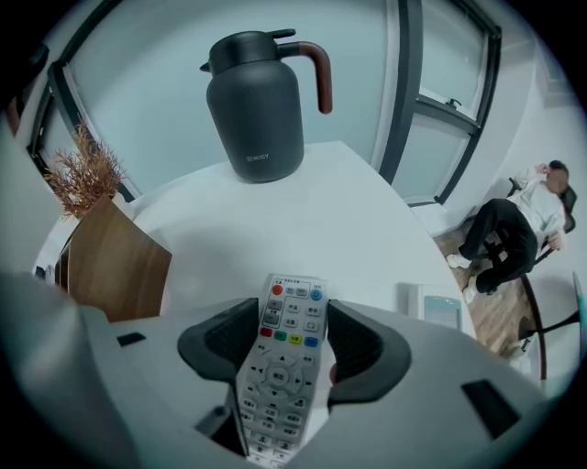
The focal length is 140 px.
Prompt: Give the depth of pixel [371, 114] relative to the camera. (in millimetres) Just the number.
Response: 505

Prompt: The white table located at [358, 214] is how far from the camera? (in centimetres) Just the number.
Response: 16.1

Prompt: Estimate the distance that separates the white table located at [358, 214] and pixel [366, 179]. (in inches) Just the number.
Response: 3.4

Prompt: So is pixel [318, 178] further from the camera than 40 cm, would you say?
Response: No.

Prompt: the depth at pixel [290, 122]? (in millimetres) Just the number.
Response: 160

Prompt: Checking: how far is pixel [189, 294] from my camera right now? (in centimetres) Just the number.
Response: 12.2

